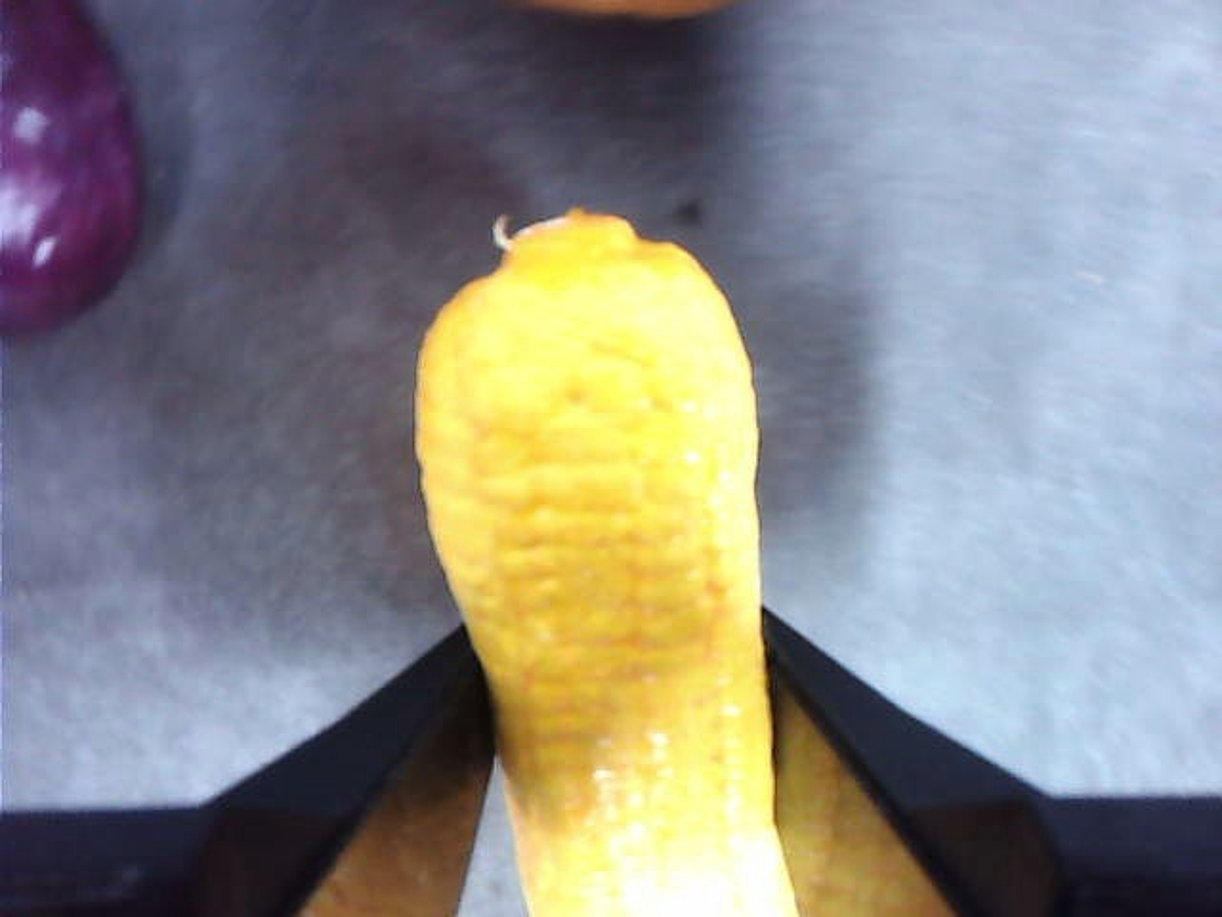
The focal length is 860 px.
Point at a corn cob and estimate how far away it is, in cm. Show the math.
Location: (590, 516)
Endpoints: (449, 583), (759, 558)
Size in the image = √((759 − 449)² + (583 − 558)²) = 311 px
True size ≈ 3.7 cm
Depth = focal length × true size / size in the image = 860 × 3.7 / 311 = 10.2 cm
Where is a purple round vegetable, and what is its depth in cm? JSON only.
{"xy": [58, 161], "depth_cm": 9.3}
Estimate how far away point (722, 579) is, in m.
0.100
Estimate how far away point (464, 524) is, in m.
0.098
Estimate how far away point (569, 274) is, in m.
0.095
